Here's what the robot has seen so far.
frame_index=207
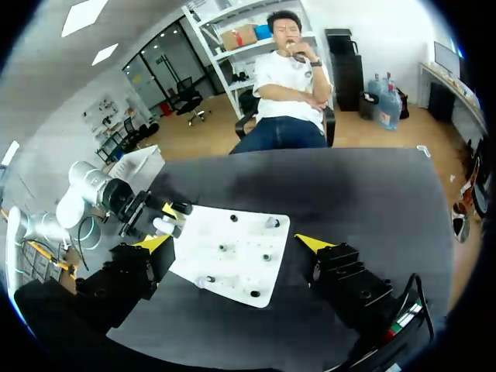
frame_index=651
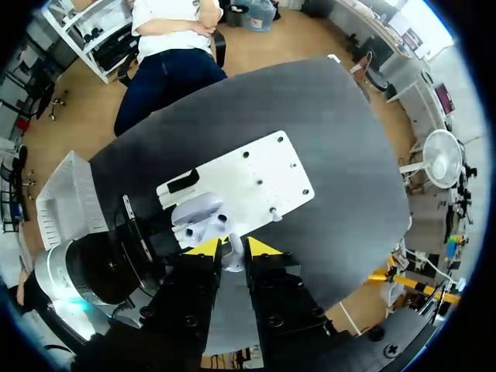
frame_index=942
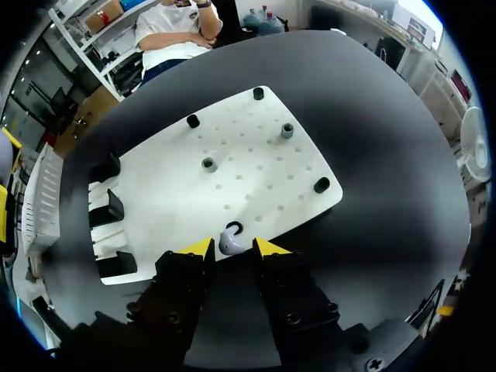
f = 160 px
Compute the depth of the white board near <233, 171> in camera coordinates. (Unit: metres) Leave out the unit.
0.15

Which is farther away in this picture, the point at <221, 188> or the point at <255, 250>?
point at <221, 188>

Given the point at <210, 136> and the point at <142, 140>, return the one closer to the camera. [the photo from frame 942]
point at <210, 136>

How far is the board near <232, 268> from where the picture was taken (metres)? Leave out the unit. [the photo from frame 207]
0.24

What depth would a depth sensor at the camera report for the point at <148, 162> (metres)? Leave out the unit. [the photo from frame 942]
0.17

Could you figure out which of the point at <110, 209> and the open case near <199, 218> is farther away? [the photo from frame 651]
point at <110, 209>

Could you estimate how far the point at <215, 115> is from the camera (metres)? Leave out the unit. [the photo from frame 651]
0.34

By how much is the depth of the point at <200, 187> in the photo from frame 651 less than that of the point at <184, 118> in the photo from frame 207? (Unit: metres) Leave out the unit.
3.19

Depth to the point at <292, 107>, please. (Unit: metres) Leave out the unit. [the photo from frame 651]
0.35

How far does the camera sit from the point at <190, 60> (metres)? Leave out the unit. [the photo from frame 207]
3.05

